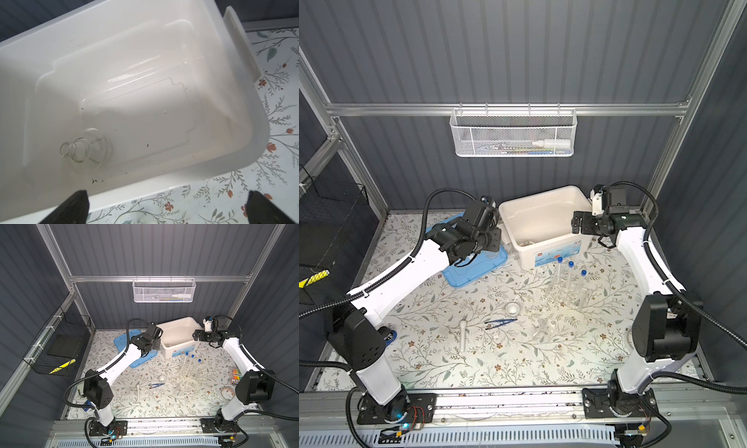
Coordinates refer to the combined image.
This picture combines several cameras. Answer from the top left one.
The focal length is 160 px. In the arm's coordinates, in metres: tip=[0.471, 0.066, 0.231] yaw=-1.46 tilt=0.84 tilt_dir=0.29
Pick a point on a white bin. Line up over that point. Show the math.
White bin: pixel (6, 65)
Where the gripper would land: (177, 191)
Gap right in the picture ≈ -0.264 m
Gap up in the picture ≈ 0.161 m
Picture right, in the arm's axes = (cos(yaw), sin(yaw)) = (cos(-1.46), sin(-1.46)) = (0.111, -0.994)
Picture up, in the arm's axes = (-sin(yaw), cos(yaw)) = (0.994, 0.111)
Move = gap right × picture right + gap up × picture up = -0.264 × (0.111, -0.994) + 0.161 × (0.994, 0.111) = (0.131, 0.280) m
Goal = tip + move = (0.471, 0.066) + (0.131, 0.280) = (0.602, 0.346) m
Length of the move = √(0.131² + 0.280²) = 0.309 m
Lined up already (within 0.02 m)? 0.309 ≥ 0.02, so no
